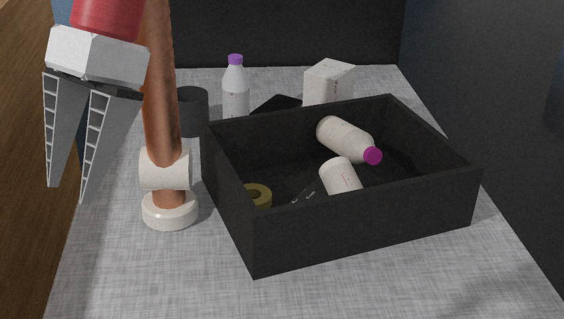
Input: What's farther from the viewpoint: the mug seen at (192, 109) or the bottle seen at (348, 141)?
Output: The mug.
Input: From the camera, how far is the spot at (233, 109)?
Output: 1.25 m.
Input: What depth would a depth sensor at the camera report for the spot at (423, 109)?
Output: 1.42 m.
Input: Calculate the distance from the spot at (218, 88) to the mug seen at (192, 109).
Output: 0.27 m.
